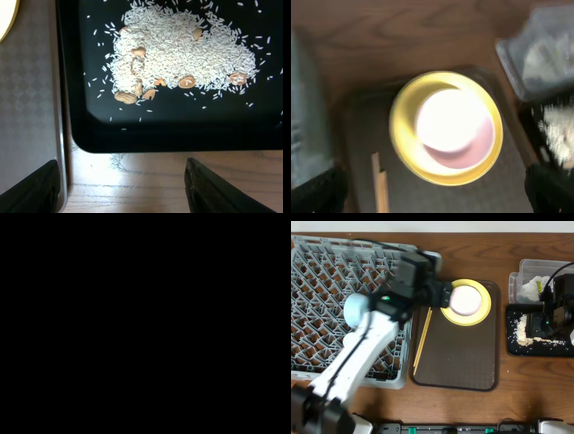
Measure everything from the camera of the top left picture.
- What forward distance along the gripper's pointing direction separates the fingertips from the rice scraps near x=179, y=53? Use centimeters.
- 15.2 centimeters
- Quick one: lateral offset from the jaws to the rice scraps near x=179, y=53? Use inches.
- right by 2.7 inches
